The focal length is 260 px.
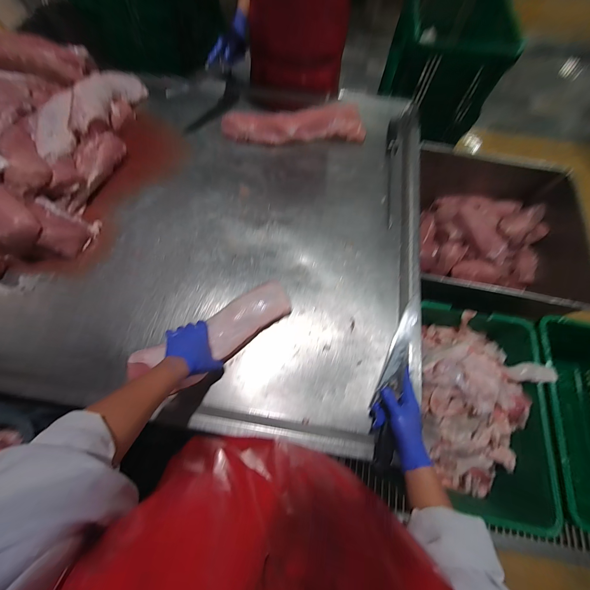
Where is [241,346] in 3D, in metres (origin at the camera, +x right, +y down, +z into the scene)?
(-0.131, 0.127, 0.647)

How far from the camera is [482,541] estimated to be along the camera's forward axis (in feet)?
1.218

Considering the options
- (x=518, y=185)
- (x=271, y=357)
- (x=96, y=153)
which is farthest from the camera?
(x=518, y=185)

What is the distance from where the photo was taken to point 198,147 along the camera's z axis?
91.7 cm

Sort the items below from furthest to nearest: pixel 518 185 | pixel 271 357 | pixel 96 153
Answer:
pixel 518 185
pixel 96 153
pixel 271 357

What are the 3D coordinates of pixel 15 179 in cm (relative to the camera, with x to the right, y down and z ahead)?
(-72.5, -30.0, 68.8)

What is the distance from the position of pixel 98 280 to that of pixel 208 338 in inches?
15.93

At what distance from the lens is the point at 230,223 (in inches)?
31.61

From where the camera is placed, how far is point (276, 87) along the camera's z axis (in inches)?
39.62

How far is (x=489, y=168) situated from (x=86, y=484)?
1.727 metres

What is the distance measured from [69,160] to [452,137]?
141.4 centimetres

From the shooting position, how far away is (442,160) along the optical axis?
1.276 metres

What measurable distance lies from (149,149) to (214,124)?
0.242m

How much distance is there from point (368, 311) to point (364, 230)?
24.8 centimetres

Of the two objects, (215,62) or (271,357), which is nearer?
(271,357)

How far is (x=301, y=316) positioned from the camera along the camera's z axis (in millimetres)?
693

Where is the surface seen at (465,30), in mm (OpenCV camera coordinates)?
(749, -1161, 1164)

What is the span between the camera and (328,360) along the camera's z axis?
2.134 ft

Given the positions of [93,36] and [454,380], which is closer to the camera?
[454,380]

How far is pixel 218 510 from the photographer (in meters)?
0.238

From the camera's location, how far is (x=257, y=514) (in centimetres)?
24.0

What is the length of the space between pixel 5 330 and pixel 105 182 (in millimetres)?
497
